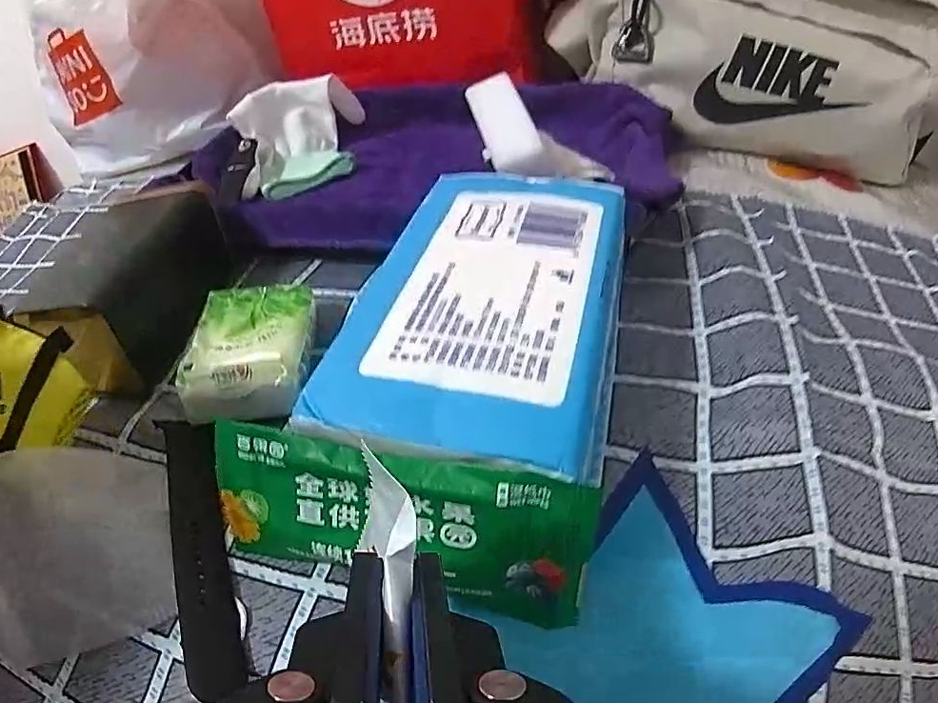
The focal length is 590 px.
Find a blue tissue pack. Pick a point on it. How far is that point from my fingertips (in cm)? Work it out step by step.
Where the fingertips would meet: pixel (400, 582), depth ≈ 12.9 cm
Blue tissue pack: pixel (476, 346), depth ≈ 17.9 cm
Ahead = object depth − fingertip depth = 17.9 − 12.9 = 5.0 cm
Right of the fingertips ≈ 2.4 cm
Down from the fingertips ≈ -5.9 cm
Total distance = √(ahead² + right² + down²) = √(5.0² + 2.4² + (-5.9)²) = 8.1 cm
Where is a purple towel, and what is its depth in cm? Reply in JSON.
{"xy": [418, 135], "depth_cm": 43.2}
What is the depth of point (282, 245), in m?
0.33
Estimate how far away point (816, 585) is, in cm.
14.5
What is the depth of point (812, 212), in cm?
30.0
